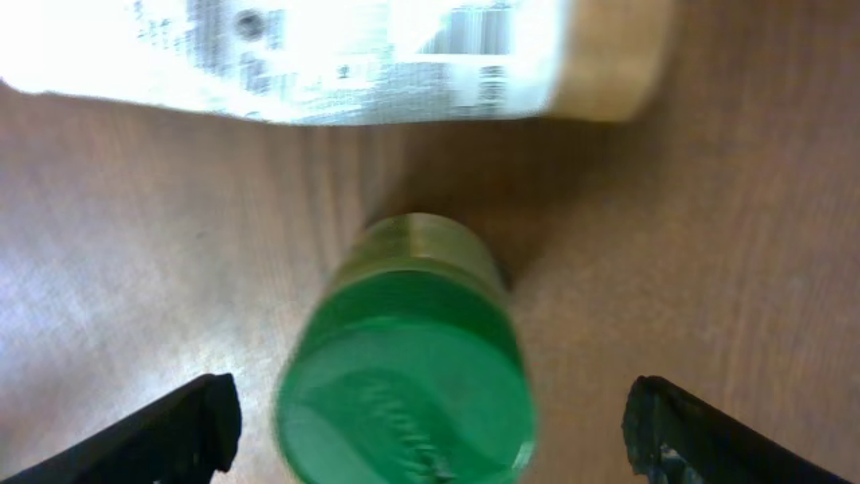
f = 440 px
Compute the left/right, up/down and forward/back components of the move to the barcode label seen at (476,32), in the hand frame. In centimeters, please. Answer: right: 1.3 / up: 7.3 / forward: 5.2
